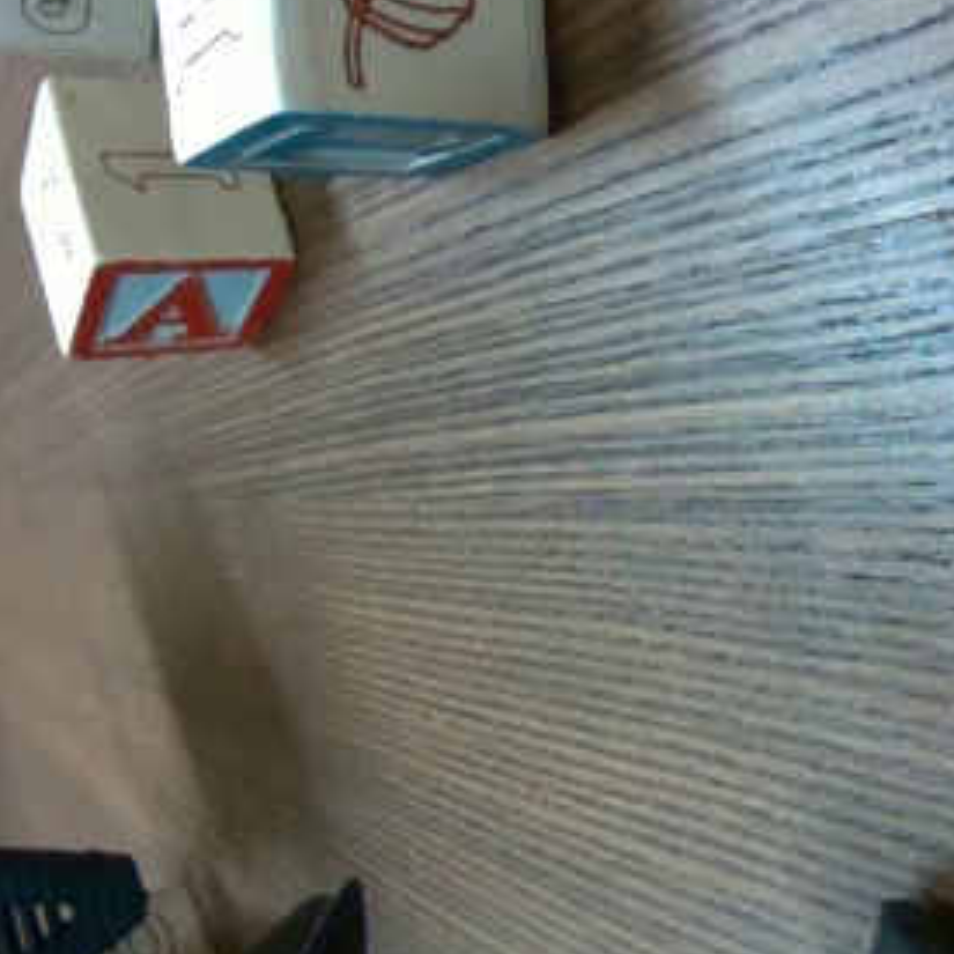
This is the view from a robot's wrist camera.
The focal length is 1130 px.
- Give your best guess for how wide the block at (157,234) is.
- That'd be about 37mm.
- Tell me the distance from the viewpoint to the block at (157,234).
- It's about 157mm away.
